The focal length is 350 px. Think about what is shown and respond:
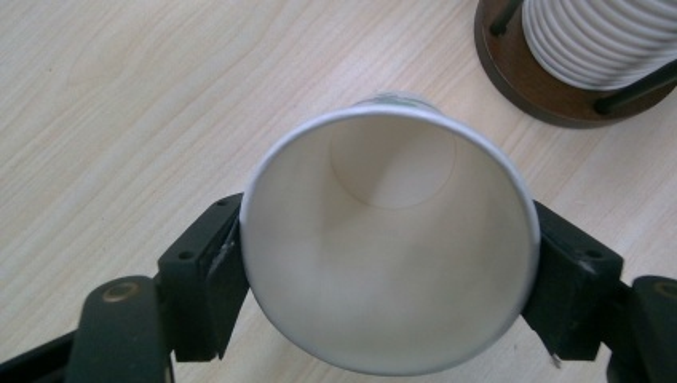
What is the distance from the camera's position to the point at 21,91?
182 mm

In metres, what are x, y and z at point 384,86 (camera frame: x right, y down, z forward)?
(0.024, -0.055, 0.183)

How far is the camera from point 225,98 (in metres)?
0.182

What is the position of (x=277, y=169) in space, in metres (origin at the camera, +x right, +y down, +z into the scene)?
(-0.015, -0.005, 0.084)

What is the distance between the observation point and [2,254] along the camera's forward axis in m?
0.172

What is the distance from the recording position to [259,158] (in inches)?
7.01

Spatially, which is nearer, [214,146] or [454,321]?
[454,321]

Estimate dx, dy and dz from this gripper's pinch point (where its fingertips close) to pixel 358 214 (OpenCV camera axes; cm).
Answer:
(-0.2, 0.1, 1.7)

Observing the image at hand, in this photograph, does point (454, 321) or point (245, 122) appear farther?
point (245, 122)

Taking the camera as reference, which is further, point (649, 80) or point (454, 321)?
point (649, 80)

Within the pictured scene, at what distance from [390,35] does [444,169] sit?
0.320ft

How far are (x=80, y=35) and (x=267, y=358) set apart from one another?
196mm

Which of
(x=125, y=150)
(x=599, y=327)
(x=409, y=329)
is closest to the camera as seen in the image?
(x=599, y=327)

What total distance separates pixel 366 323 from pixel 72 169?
174 mm

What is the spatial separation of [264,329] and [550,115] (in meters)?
0.177

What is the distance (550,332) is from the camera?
7.1cm

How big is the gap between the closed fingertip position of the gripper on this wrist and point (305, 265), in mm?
29

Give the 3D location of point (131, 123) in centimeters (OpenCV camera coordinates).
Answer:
(-10.8, -3.6, 18.0)

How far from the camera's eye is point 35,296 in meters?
0.169

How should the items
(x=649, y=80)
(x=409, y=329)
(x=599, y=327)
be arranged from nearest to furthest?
(x=599, y=327)
(x=409, y=329)
(x=649, y=80)

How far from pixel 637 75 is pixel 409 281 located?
0.499 ft

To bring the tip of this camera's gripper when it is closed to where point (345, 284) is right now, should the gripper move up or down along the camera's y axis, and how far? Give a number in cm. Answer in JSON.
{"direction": "down", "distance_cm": 1.9}

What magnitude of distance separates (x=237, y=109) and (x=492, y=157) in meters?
0.146

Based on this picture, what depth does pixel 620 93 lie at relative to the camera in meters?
0.156

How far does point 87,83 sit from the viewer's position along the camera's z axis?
182 millimetres

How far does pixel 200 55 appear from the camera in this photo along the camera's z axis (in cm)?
18.5

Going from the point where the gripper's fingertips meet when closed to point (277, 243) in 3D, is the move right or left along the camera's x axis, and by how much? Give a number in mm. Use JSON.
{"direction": "left", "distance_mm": 26}
